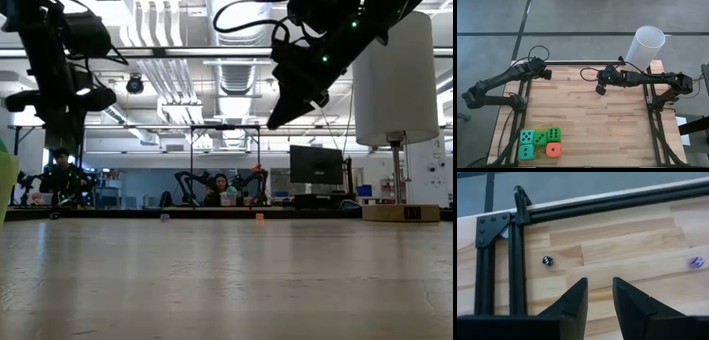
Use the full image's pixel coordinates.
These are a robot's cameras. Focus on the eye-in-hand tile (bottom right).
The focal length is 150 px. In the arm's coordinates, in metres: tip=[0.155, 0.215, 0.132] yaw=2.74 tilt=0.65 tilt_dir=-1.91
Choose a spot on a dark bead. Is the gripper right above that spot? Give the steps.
Dark bead: at (547, 260)
Spot straight below the gripper: (598, 294)
Gap right in the image ≈ -0.084 m
Gap up in the image ≈ 0.055 m
Image right, in the arm's axes = (cos(yaw), sin(yaw)) = (cos(2.74), sin(2.74)) = (-0.920, 0.391)
Image up, in the arm's axes = (-sin(yaw), cos(yaw)) = (-0.391, -0.920)
Move = gap right × image right + gap up × image up = -0.084 × (-0.920, 0.391) + 0.055 × (-0.391, -0.920) = (0.056, -0.083) m
New position = tip + move = (0.155, 0.215) + (0.056, -0.083) = (0.211, 0.132) m
Distance to move = √(0.056² + (-0.083)²) = 0.100 m
Lined up (within 0.02 m)? 0.100 ≥ 0.02, so no
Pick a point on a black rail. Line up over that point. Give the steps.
Black rail: at (624, 200)
Spot straight below the gripper: (598, 294)
Gap right in the image ≈ 0.050 m
Gap up in the image ≈ 0.166 m
Image right, in the arm's axes = (cos(yaw), sin(yaw)) = (cos(2.74), sin(2.74)) = (-0.920, 0.391)
Image up, in the arm's axes = (-sin(yaw), cos(yaw)) = (-0.391, -0.920)
Move = gap right × image right + gap up × image up = 0.050 × (-0.920, 0.391) + 0.166 × (-0.391, -0.920) = (-0.111, -0.133) m
New position = tip + move = (0.155, 0.215) + (-0.111, -0.133) = (0.044, 0.082) m
Distance to move = √((-0.111)² + (-0.133)²) = 0.173 m
Lined up already (within 0.02 m)? 0.173 ≥ 0.02, so no
